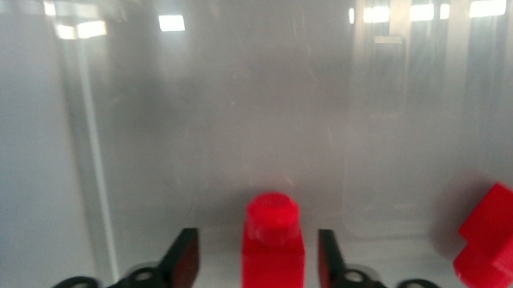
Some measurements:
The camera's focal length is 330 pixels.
- What lateral and vertical jog brings the TCP onto the line toward the red block at 272,255 in cm?
- 0.8 cm to the right; 0.5 cm up
- What's the distance to the red block at 272,255 from the camera position in cm?
- ~15.6 cm
